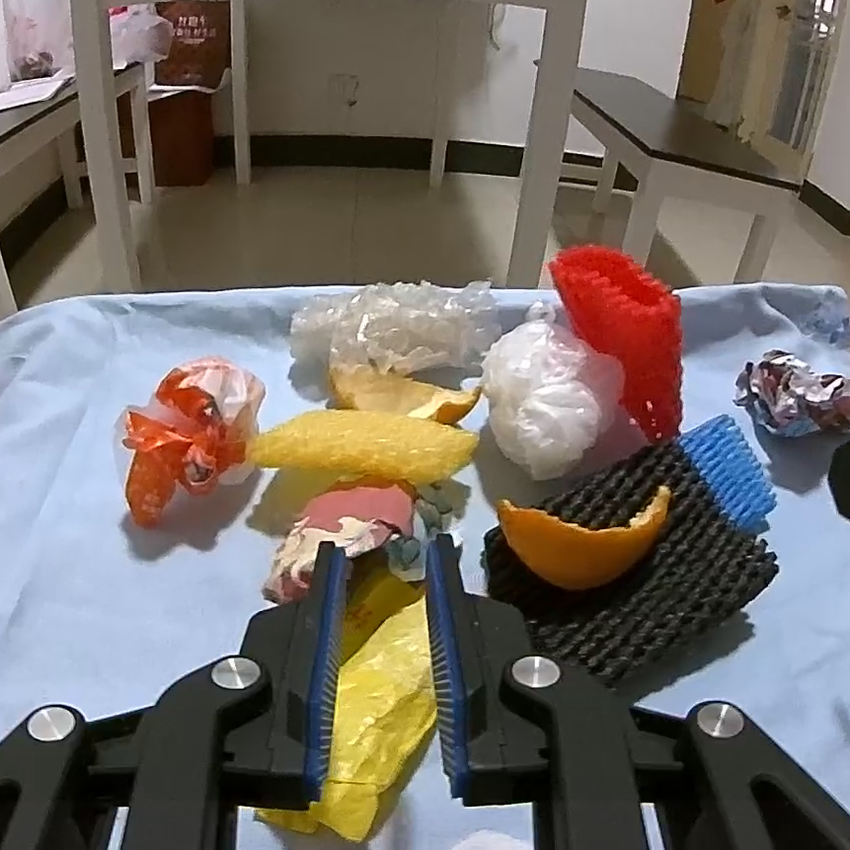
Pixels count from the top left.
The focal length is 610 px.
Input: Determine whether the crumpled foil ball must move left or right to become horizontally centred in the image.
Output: left
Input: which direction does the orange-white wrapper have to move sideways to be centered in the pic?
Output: right
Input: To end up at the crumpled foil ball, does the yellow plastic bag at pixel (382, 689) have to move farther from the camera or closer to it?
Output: farther
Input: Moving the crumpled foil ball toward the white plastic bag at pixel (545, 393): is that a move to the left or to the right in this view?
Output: left
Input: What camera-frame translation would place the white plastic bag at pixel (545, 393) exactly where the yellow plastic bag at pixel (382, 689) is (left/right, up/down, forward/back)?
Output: left: 0.062 metres; down: 0.082 metres; back: 0.073 metres
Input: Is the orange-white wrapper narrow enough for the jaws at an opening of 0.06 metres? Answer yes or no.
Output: yes
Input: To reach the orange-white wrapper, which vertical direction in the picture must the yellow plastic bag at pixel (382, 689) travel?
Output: up
